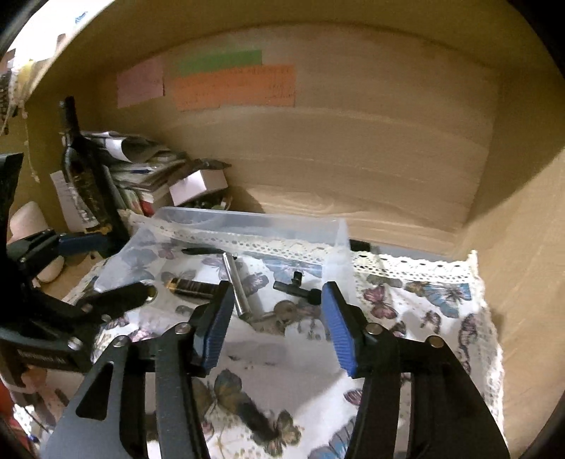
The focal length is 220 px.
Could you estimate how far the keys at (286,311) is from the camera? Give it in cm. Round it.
24

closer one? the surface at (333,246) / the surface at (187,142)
surface at (333,246)

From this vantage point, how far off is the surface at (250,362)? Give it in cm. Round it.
19

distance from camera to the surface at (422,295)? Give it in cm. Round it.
24

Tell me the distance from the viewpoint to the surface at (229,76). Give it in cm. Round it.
26

